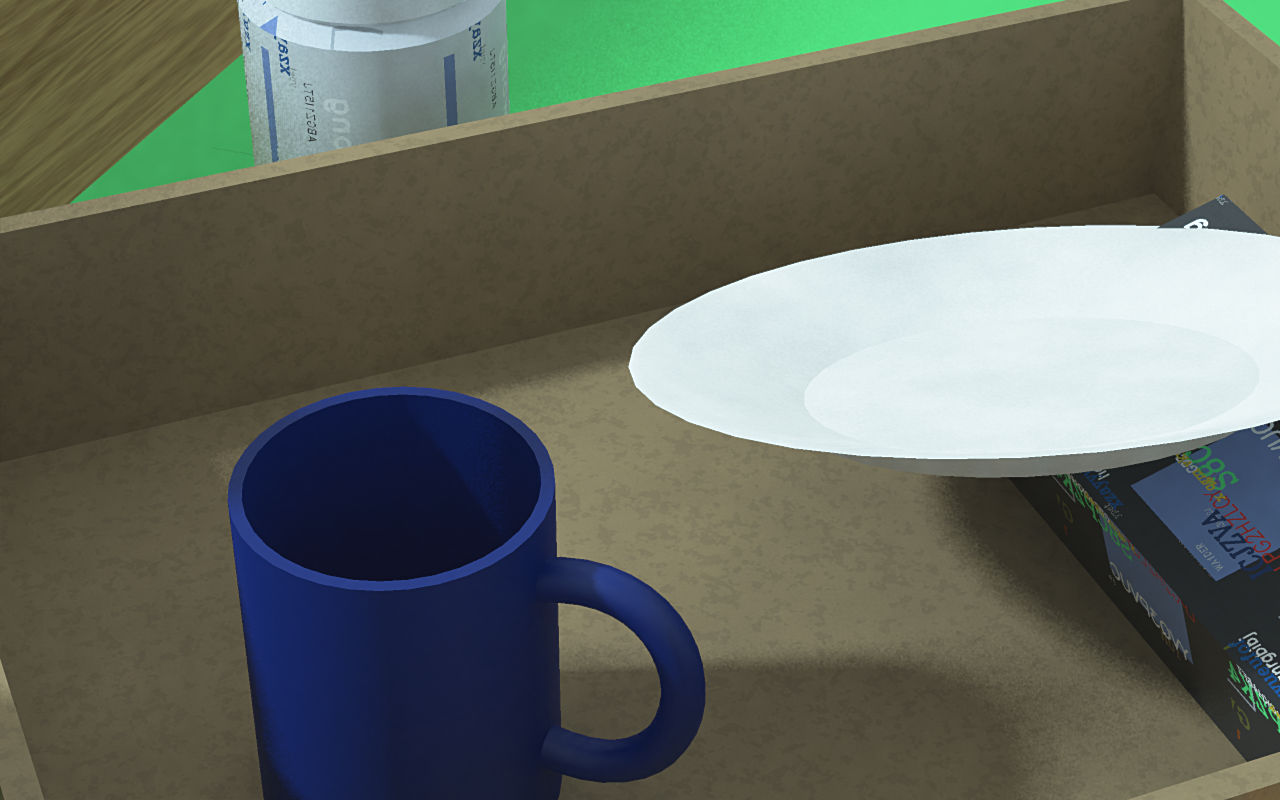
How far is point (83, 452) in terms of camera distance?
2.340 ft

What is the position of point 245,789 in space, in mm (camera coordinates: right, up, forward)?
(-93, -91, 610)

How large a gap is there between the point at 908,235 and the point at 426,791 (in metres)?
0.29

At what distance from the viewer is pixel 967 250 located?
70.7cm

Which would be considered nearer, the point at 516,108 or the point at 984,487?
the point at 984,487

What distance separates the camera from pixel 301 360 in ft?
2.39

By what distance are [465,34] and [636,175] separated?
0.208 feet

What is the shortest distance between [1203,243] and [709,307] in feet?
0.44

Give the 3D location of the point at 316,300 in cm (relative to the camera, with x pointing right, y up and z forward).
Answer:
(-9.0, 2.8, 72.0)

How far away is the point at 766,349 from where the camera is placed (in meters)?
0.66

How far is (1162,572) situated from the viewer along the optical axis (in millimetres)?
614

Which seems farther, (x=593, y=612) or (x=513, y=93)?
(x=513, y=93)

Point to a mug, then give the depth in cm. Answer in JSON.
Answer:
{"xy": [434, 644], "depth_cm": 54.3}

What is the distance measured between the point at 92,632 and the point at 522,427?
0.15 metres

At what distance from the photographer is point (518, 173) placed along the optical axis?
0.72 meters

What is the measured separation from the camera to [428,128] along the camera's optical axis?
74.9 centimetres

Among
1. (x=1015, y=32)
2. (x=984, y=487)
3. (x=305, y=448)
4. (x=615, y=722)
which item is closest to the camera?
(x=305, y=448)

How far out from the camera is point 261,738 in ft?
1.92
